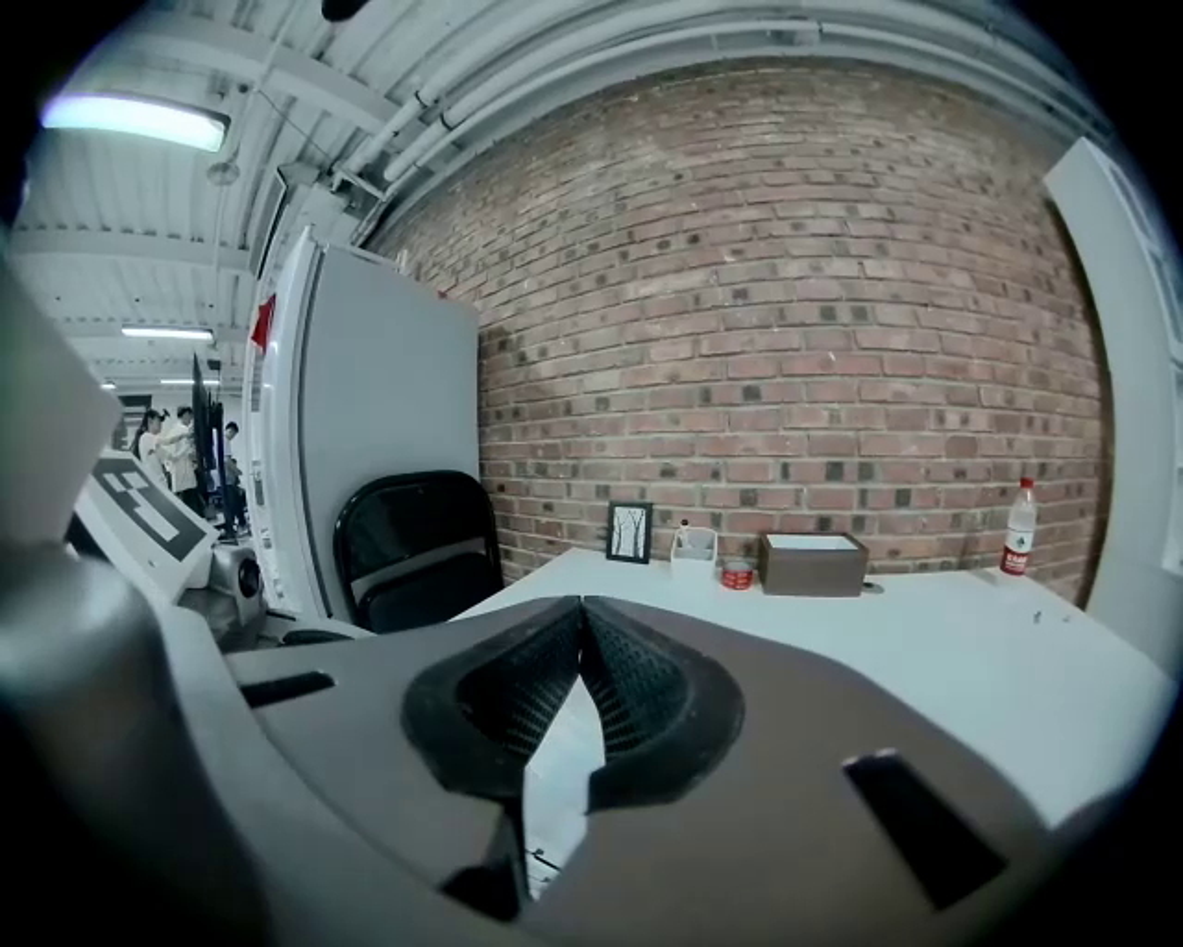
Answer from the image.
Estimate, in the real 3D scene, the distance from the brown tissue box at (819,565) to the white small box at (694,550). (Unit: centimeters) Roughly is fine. approx 26 centimetres
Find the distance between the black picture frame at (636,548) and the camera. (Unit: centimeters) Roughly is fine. It's roughly 66 centimetres from the lens.
